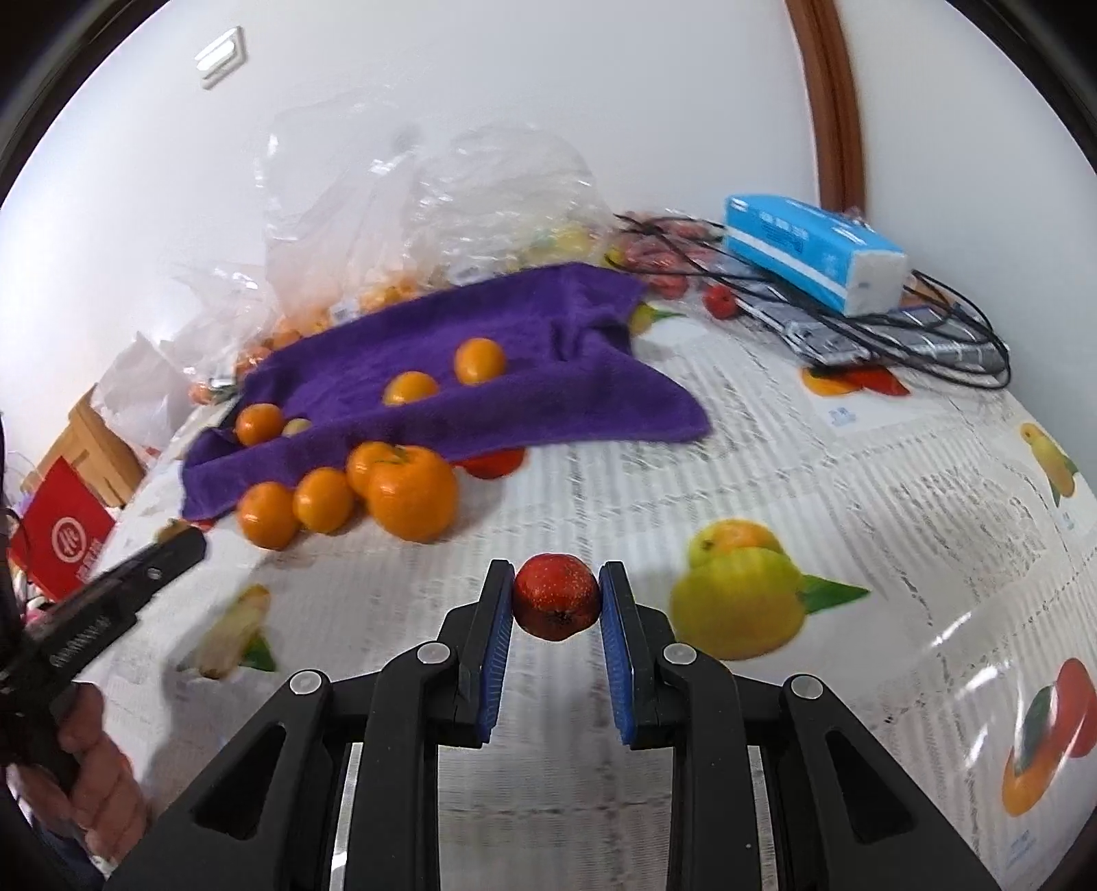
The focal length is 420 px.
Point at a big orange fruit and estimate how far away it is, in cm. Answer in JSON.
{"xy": [413, 484], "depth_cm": 17.3}
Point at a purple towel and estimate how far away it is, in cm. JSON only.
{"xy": [573, 382], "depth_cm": 20.3}
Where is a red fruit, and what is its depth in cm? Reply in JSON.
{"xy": [557, 598], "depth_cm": 10.5}
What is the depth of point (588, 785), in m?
0.099
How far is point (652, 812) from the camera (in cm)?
8.9
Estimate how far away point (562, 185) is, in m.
0.295
